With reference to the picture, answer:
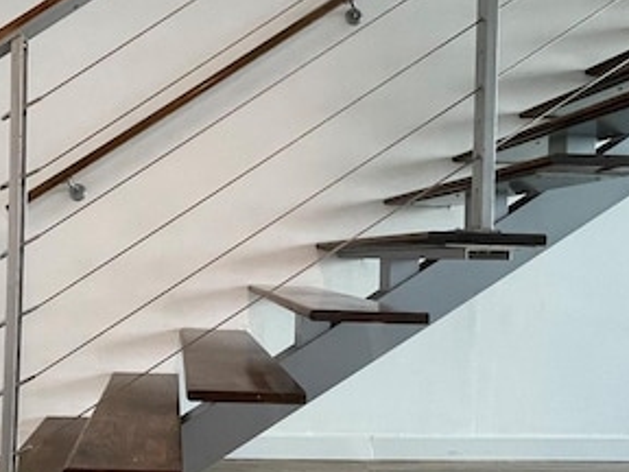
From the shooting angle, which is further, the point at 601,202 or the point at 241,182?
the point at 241,182

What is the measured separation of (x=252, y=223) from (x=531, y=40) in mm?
1081

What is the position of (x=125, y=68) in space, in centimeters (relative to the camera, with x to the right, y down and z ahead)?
(-60, -53, 255)

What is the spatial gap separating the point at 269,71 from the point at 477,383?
1197 millimetres

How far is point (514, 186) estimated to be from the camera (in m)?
2.11

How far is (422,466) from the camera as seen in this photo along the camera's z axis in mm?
2572

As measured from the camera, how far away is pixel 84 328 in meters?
2.50

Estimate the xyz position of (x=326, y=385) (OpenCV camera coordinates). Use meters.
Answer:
(0.02, 0.33, 1.83)

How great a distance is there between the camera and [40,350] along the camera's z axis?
2.48 metres

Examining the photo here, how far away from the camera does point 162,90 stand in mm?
2566

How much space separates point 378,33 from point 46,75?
1068mm

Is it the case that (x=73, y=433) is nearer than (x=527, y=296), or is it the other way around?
(x=73, y=433)

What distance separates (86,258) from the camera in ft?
8.23

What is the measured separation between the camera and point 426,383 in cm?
269

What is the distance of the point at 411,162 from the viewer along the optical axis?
2.70 m

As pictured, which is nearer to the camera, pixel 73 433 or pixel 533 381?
pixel 73 433

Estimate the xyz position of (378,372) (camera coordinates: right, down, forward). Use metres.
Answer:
(0.20, 0.44, 2.66)

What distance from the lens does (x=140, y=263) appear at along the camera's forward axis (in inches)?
99.6

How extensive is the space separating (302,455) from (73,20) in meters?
1.56

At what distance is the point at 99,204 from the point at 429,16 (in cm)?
121

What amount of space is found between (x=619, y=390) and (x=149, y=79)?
180 centimetres
